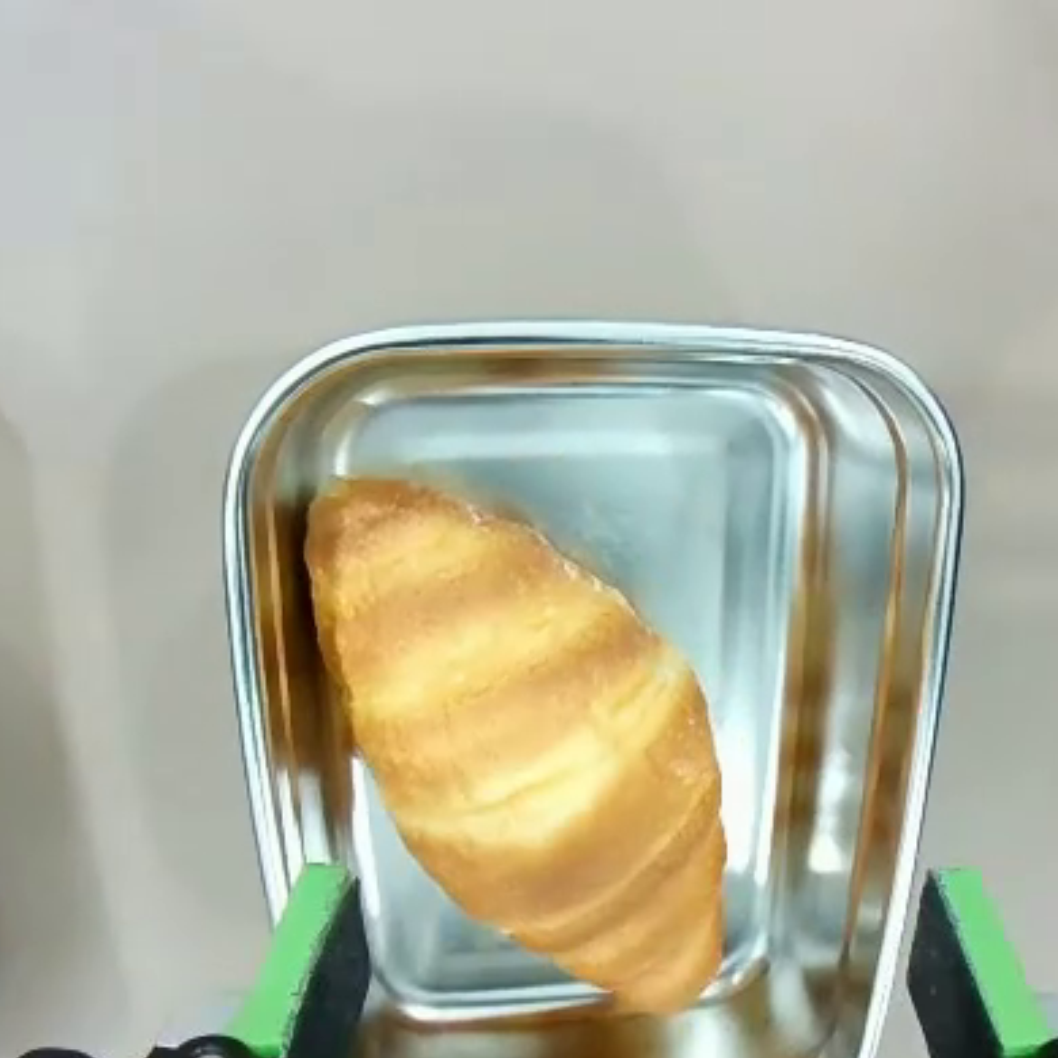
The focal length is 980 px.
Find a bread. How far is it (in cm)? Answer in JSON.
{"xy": [522, 736], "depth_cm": 17.6}
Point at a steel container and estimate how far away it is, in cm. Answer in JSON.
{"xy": [877, 432], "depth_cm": 18.3}
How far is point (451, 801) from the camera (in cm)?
17.7
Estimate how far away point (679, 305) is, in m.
0.205
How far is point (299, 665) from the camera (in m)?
0.179
